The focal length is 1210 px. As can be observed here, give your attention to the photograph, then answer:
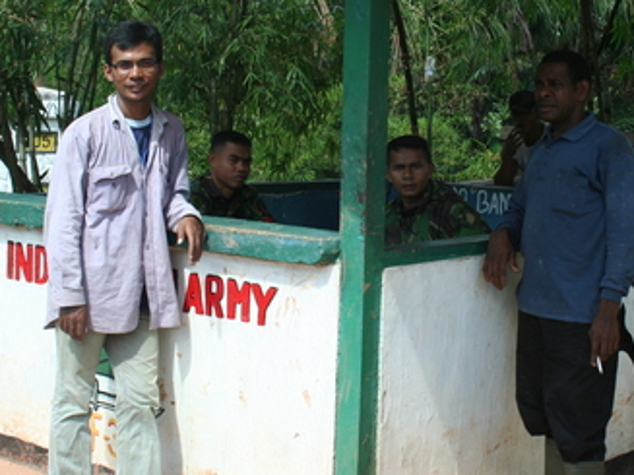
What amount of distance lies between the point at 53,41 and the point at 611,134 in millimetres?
5248

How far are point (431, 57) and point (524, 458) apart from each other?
8.99m

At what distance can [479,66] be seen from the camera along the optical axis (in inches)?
629

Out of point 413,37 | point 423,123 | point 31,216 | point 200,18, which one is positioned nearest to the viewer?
point 31,216

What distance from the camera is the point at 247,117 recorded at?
1011cm

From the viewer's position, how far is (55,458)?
4263 millimetres

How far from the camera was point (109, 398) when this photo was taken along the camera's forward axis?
475 cm

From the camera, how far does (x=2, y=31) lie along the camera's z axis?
8.19 meters

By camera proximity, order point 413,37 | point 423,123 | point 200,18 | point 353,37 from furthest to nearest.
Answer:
point 423,123, point 413,37, point 200,18, point 353,37

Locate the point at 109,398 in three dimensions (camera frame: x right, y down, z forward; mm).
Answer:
(-803, 623, 4746)

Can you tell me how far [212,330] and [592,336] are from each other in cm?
132

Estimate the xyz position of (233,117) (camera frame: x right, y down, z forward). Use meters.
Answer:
(-0.67, -0.98, 9.78)

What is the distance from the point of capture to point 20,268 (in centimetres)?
500

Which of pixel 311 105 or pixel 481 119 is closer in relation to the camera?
pixel 311 105

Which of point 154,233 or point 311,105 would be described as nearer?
point 154,233

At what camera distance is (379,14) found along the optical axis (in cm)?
381

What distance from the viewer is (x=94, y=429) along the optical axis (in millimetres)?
4829

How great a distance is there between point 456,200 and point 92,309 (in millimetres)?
1561

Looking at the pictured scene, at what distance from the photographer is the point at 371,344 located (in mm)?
3872

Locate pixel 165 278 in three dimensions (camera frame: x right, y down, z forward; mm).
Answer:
(-523, 140, 4213)

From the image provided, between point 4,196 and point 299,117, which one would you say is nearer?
point 4,196

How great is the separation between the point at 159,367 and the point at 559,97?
1734 mm

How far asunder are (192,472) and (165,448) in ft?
0.48
